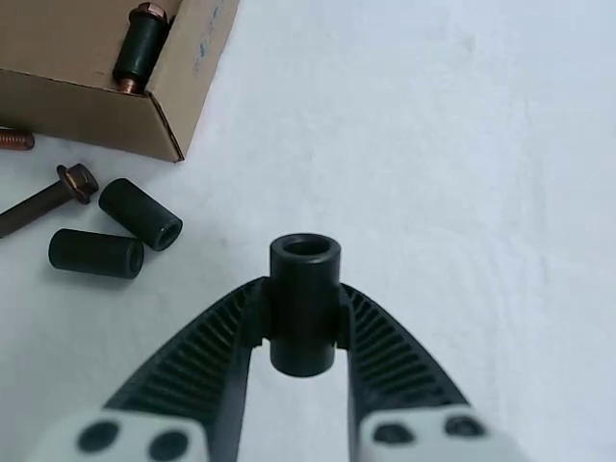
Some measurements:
Prompt: Not the length, the width: how wide is the black sleeve at (303, 261)?
Response: 0.8 inches

Prompt: Please tell me how long the black sleeve at (303, 261) is.
[A] 1.7 inches
[B] 1.1 inches
Response: [A] 1.7 inches

Prompt: How long is the loose sleeve at (139, 211) please?
[A] 6.5 inches
[B] 3.1 inches
[C] 0.7 inches
[D] 1.5 inches
Response: [D] 1.5 inches

